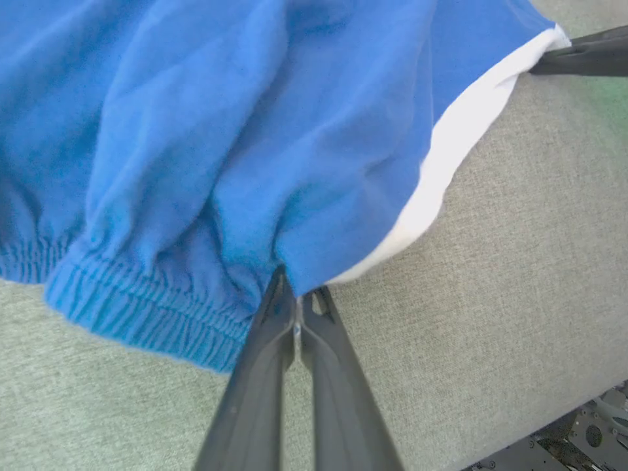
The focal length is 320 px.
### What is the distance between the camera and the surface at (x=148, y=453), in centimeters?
around 11.6 centimeters

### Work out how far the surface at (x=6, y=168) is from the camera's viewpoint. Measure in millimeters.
around 102 millimeters

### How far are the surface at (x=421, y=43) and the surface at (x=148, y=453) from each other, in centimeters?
around 19.9 centimeters

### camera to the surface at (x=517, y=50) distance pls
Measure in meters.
around 0.174 meters

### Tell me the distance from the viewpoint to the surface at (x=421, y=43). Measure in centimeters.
around 13.8 centimeters

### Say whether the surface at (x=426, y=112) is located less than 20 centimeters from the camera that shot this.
yes

